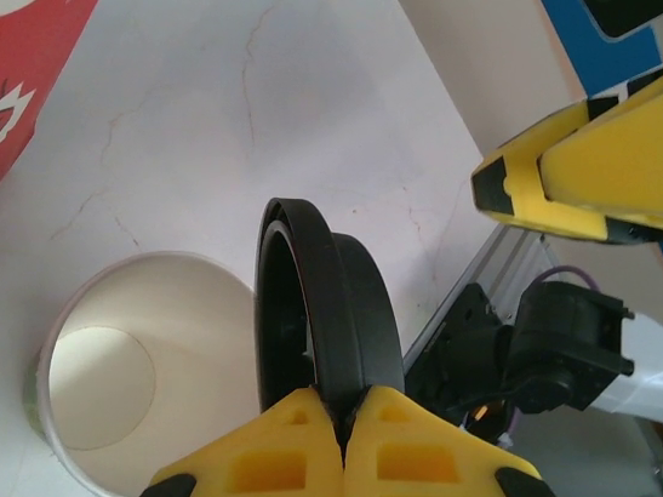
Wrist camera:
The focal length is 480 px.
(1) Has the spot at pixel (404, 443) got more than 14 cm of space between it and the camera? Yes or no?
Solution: No
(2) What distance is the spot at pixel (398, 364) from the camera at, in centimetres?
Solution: 9.9 cm
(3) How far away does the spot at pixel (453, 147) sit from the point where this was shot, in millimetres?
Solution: 562 mm
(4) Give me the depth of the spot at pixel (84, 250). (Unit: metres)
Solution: 0.261 m
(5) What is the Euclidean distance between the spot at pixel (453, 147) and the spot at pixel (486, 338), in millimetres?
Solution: 257 mm
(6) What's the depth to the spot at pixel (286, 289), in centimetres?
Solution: 16.2 cm
